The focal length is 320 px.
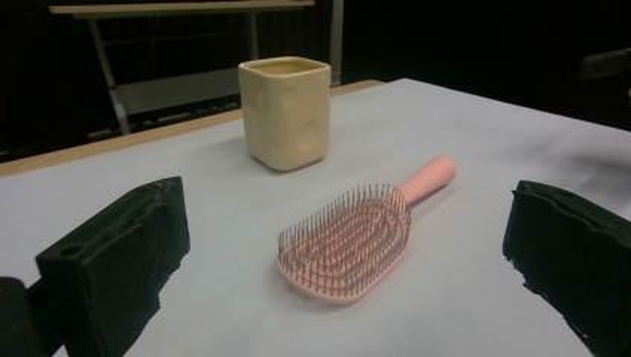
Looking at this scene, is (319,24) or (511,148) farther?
(319,24)

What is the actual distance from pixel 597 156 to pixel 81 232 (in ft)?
1.76

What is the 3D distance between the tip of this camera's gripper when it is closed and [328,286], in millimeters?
121

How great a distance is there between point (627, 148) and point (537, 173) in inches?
6.81

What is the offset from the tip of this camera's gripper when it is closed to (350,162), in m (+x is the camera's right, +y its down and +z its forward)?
(0.033, -0.027, 0.280)

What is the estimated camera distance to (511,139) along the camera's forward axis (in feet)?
1.50

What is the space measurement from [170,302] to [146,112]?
5.661 feet

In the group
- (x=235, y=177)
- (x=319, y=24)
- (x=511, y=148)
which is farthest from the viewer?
(x=319, y=24)

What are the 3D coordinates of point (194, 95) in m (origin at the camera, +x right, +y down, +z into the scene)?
(-0.675, -0.462, 1.791)

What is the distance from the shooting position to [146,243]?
0.229 feet

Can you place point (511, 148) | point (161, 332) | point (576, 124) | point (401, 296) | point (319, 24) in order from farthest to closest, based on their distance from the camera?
point (319, 24)
point (576, 124)
point (511, 148)
point (401, 296)
point (161, 332)

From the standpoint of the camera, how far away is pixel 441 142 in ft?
1.46

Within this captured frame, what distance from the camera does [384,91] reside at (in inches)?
25.68

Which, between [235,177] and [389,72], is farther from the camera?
[389,72]

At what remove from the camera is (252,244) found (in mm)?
269

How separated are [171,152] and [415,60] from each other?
90.8 cm

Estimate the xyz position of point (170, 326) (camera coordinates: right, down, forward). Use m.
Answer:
(-0.092, 0.094, 0.204)

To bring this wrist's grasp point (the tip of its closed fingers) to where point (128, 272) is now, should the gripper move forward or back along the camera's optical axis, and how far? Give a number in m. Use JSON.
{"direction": "back", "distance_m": 0.049}

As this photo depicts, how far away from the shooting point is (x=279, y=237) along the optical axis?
0.28 m

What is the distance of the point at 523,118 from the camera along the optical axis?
0.53 metres

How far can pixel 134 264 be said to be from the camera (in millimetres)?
66

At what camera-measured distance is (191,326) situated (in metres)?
0.20

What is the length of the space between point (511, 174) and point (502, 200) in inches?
2.40

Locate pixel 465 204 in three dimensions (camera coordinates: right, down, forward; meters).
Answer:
(0.149, 0.025, 0.321)

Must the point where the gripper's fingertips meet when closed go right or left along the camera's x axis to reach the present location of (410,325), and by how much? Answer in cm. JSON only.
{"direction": "right", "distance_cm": 5.1}

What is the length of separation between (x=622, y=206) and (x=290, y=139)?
340mm

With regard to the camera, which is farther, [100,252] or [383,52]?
[383,52]
